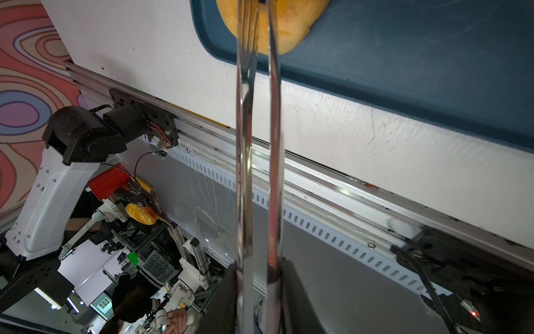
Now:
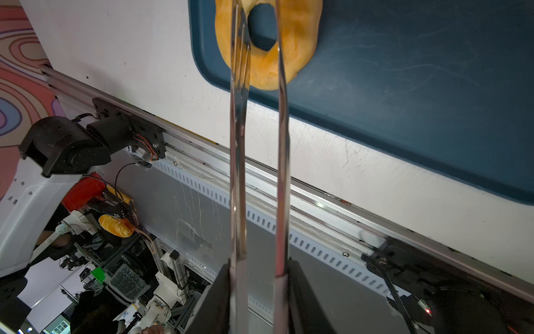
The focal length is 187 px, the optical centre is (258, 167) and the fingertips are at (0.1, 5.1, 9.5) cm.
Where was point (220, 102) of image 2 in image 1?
[227, 79]
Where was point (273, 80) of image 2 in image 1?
[281, 40]
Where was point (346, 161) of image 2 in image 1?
[373, 136]
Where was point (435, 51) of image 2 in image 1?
out of view
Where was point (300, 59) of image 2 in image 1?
[311, 8]
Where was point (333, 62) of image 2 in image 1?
[352, 11]
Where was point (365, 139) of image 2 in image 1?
[396, 106]
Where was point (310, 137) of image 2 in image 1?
[328, 111]
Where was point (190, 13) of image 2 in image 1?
out of view
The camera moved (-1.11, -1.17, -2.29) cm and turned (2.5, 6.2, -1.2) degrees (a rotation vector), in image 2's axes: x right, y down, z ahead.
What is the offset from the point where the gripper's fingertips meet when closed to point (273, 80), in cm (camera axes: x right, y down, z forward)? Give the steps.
Match in image 1: (281, 40)
Lens distortion: small
With the camera's turn undone = (281, 40) rotated by (-2.5, -6.2, 1.2) degrees = (263, 53)
Disparity in y = 53 - 80 = -27 px
Pixels from centre = 53 - 167 = -114 px
Depth = (focal length · move down - pixels from centre · move ahead) / disparity = (187 · (-1.17) - (-114) · (-2.29)) / (-27) = (-218.79 - 261.06) / (-27) = -479.85 / (-27) = 17.8 cm
Right of the camera ≈ 1.4 cm
Down from the camera ≈ -7.7 cm
From the fingertips = (right, down, depth) - fingertips = (1.4, -7.7, 17.8) - (0.1, 5.1, 9.5) = (1.3, -12.8, 8.3) cm
Is that point where the fingertips would close? no
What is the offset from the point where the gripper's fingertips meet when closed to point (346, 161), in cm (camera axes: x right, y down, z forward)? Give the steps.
Match in image 1: (373, 136)
Lens distortion: small, but non-square pixels can throw off triangulation
Depth ≈ 22.6 cm
Right of the camera = (x - centre x) · depth / focal length = (346 - 258) · 22.6 / 187 = 10.6 cm
Down from the camera = (y - centre y) · depth / focal length = (161 - 167) · 22.6 / 187 = -0.7 cm
From the fingertips = (right, down, depth) - fingertips = (10.6, -0.7, 22.6) - (0.1, 5.1, 9.5) = (10.5, -5.8, 13.1) cm
Is that point where the fingertips would close? no
